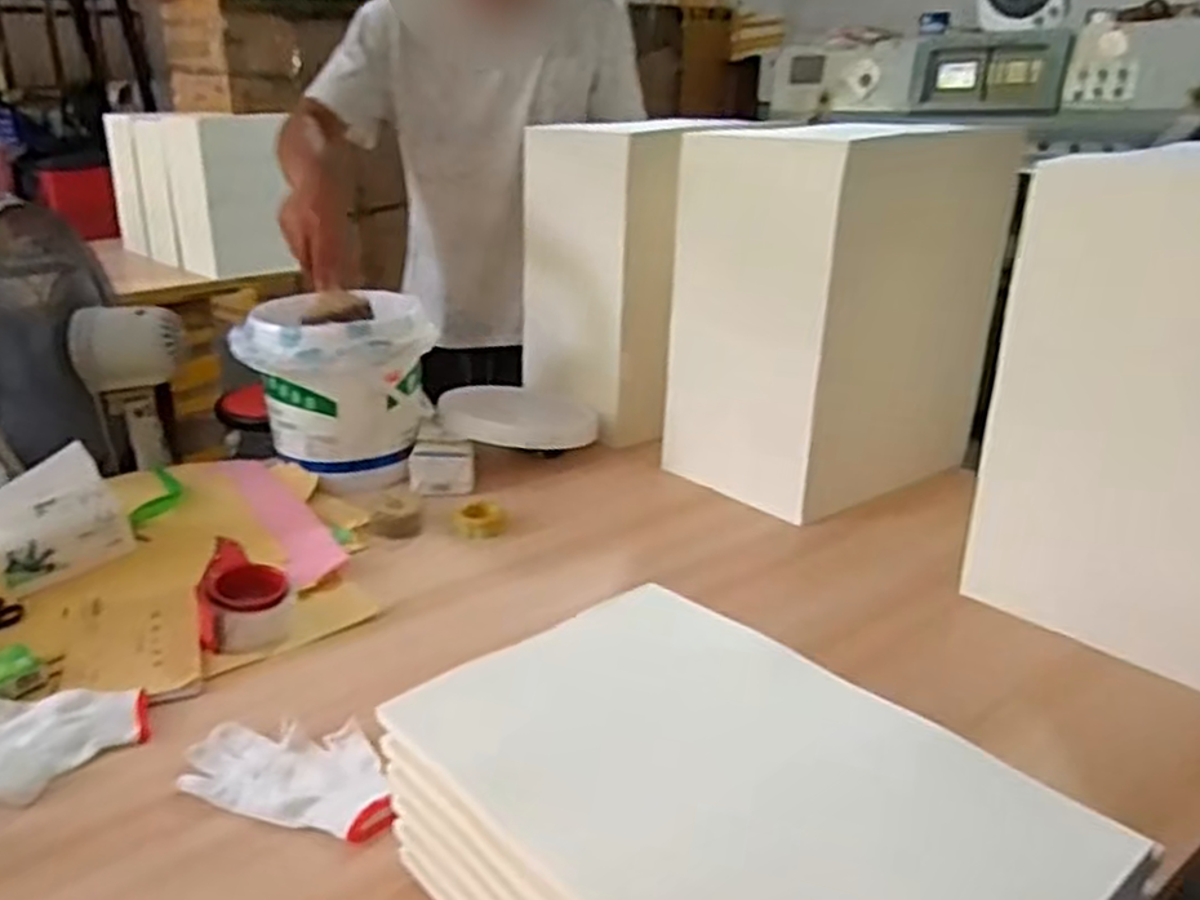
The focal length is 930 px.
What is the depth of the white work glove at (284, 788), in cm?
77.8
